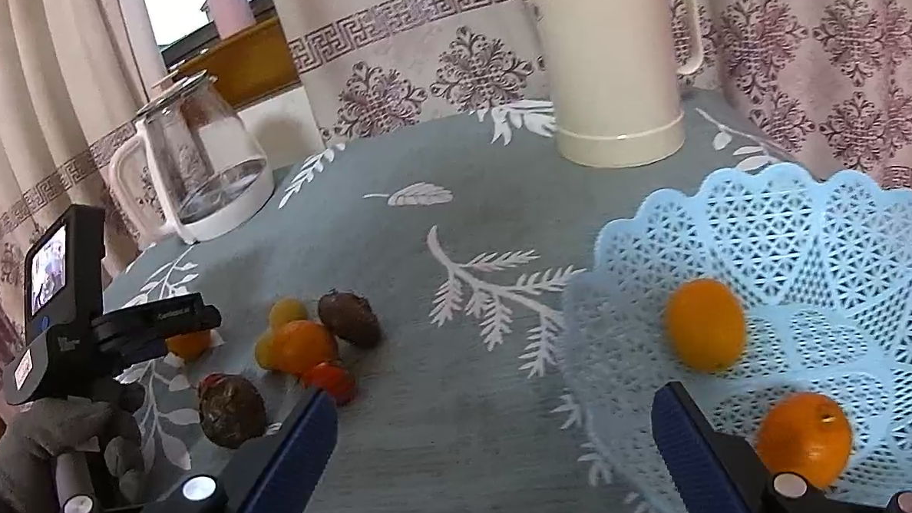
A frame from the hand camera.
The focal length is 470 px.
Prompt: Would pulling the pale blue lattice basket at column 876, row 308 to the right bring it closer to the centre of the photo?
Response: no

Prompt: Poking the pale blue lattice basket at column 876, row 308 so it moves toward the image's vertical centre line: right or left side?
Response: right

